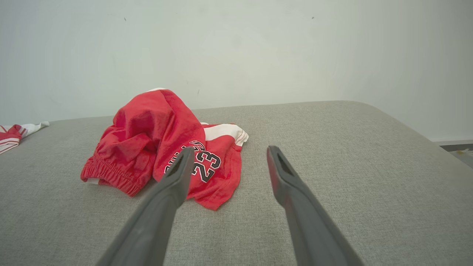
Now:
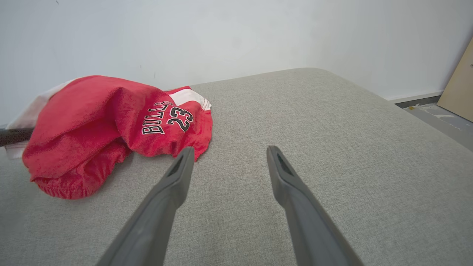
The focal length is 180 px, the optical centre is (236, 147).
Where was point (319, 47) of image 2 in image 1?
[365, 81]
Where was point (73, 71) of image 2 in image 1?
[128, 81]
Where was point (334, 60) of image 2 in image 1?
[379, 95]
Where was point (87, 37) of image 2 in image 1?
[145, 52]
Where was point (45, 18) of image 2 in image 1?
[112, 32]
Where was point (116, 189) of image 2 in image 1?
hidden
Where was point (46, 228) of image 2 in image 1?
[97, 238]
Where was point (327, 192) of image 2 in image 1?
[388, 251]
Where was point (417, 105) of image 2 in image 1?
[466, 149]
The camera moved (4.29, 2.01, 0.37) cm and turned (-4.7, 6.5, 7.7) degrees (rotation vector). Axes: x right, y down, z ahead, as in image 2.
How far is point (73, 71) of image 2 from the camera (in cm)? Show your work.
In image 1: (128, 81)
Lens distortion: too large to triangulate
Depth by eye ≈ 56.6 cm
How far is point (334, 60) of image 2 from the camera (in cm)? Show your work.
In image 1: (379, 95)
Lens distortion: small
With the camera's turn undone = (379, 95) rotated by (4.7, -6.5, -7.7) degrees = (343, 67)
Disparity in x = 343 − 334 = 9 px, too small to triangulate
Depth by eye ≈ 68.1 cm
